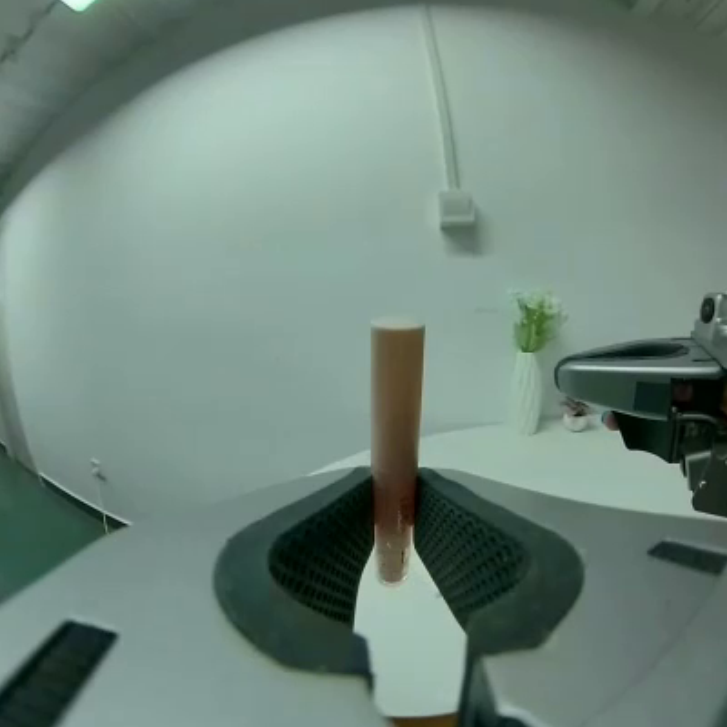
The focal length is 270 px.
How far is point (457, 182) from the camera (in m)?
0.670
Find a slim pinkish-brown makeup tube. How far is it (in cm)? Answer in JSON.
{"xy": [398, 417], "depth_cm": 8.5}
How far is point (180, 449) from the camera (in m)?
0.845
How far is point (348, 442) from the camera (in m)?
0.770
